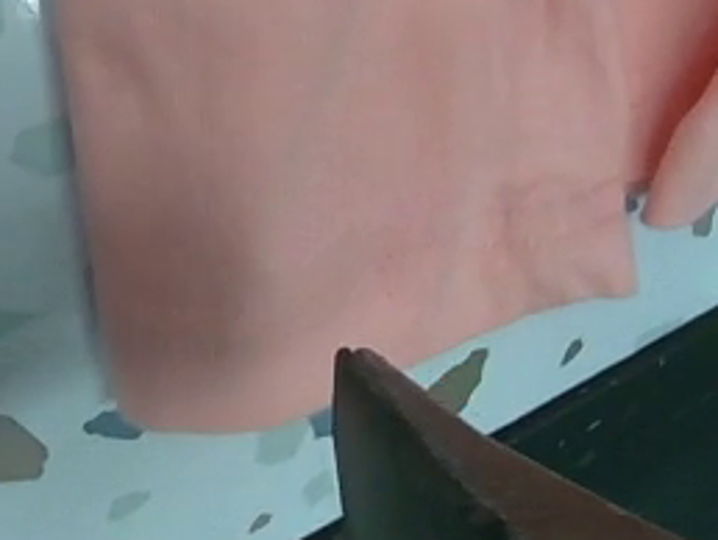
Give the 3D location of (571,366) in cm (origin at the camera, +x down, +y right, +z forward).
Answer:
(2.0, 4.4, 24.6)

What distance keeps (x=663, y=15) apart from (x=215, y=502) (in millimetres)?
129

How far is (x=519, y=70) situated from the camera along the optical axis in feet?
0.67

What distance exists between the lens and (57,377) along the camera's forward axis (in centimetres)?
18.6

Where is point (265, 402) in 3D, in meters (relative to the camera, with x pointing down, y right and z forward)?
(0.024, -0.017, 0.198)

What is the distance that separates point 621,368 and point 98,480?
11.9cm

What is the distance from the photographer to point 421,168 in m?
0.20

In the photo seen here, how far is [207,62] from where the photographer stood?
0.17 m

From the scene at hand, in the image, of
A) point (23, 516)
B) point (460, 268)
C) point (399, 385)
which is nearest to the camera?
point (399, 385)

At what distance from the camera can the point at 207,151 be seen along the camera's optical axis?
178 millimetres

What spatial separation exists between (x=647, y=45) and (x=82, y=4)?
11.5cm

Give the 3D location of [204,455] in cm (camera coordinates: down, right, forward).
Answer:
(3.5, -3.0, 20.8)

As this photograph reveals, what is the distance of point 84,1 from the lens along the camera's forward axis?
0.16 meters

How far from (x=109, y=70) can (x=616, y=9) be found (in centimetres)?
10.1

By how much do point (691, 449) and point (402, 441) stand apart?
17.4 cm

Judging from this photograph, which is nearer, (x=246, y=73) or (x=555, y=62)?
(x=246, y=73)

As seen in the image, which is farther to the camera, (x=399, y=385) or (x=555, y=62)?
(x=555, y=62)

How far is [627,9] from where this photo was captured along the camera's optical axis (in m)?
0.22

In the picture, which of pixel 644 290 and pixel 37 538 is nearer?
pixel 37 538

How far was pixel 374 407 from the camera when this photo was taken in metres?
0.13

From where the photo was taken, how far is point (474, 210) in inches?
8.31

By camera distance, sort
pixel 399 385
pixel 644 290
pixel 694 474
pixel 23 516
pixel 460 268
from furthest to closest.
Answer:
pixel 694 474
pixel 644 290
pixel 460 268
pixel 23 516
pixel 399 385

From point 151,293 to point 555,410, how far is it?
0.338 ft
